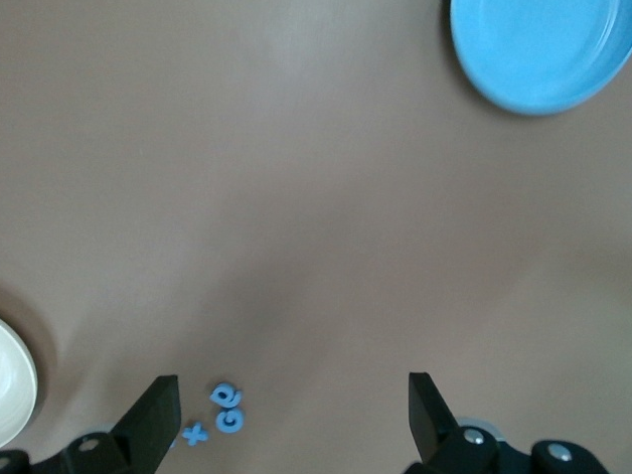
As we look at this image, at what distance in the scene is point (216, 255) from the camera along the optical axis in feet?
1.381

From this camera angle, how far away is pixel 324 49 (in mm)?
379

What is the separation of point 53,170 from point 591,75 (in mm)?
547

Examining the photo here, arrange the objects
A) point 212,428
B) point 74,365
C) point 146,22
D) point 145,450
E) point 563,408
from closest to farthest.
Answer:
point 145,450
point 146,22
point 74,365
point 212,428
point 563,408

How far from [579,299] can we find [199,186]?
469 mm

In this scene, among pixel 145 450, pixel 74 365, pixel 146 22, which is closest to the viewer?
pixel 145 450

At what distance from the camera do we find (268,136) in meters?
0.395

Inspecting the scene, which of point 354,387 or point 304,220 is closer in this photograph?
point 304,220

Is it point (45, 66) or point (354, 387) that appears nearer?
point (45, 66)

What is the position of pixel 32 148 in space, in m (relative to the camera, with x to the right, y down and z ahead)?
(-0.275, -0.086, 0.377)

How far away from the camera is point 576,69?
0.392 meters

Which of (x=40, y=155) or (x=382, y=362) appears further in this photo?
(x=382, y=362)

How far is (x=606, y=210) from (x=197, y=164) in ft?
1.522

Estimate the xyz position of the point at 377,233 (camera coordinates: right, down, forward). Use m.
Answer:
(0.068, -0.003, 0.431)

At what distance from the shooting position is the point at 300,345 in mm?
457

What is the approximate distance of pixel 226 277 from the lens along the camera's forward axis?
0.428 metres

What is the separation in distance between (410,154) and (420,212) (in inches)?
2.56

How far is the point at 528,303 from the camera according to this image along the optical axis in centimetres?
46.9

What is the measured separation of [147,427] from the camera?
0.121 metres

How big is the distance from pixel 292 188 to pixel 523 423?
0.441 metres

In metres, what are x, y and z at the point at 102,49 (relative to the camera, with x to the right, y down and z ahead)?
(-0.199, -0.175, 0.362)

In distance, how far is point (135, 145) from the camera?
0.386m

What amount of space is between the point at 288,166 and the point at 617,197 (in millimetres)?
382
